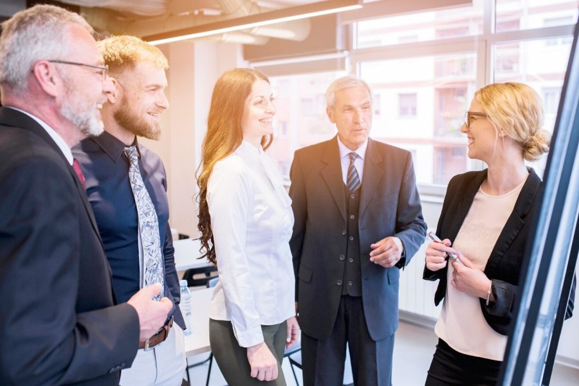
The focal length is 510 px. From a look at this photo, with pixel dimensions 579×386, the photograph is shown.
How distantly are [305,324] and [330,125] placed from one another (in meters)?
4.05

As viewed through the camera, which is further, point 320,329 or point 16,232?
point 320,329

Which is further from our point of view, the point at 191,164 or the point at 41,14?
the point at 191,164

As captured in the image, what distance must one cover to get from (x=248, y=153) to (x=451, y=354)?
1.13 meters

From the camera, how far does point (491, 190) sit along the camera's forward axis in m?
2.09

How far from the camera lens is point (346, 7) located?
3.46 metres

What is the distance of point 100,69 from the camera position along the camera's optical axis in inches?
52.6

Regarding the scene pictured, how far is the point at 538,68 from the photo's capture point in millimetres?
4488

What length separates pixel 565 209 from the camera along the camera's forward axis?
73 cm

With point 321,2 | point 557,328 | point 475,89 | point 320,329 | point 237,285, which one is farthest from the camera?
point 475,89

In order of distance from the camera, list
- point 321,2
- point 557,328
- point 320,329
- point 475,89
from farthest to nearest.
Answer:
point 475,89 → point 321,2 → point 320,329 → point 557,328

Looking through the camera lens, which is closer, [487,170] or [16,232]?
[16,232]

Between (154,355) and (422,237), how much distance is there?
4.71 ft

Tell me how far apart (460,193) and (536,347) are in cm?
151

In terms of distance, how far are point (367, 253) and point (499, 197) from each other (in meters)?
0.69

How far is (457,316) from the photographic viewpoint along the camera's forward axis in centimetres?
203

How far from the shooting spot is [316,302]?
2.53m

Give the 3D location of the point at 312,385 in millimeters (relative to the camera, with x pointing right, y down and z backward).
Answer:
(118, 969, -2592)

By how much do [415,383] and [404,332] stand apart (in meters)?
1.08

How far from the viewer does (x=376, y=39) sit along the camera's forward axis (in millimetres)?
5605

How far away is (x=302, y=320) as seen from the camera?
8.52 ft

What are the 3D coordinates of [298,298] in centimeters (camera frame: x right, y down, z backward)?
(5, 55, -267)

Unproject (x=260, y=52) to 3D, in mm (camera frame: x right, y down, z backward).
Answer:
(-380, -1826, -6676)
